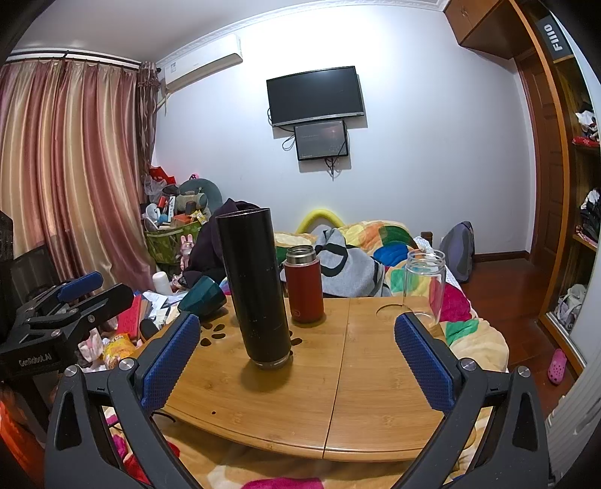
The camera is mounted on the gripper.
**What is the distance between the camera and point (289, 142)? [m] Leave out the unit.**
1.77

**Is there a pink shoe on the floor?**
Yes, on the right.

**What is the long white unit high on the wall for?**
Cooling or heating the room

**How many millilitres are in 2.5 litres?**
There are 2500 millilitres in 2.5 litres.

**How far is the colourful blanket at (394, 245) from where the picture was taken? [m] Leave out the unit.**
0.91

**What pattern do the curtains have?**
Striped

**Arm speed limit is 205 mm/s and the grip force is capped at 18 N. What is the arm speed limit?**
The arm speed limit is 205 mm/s.

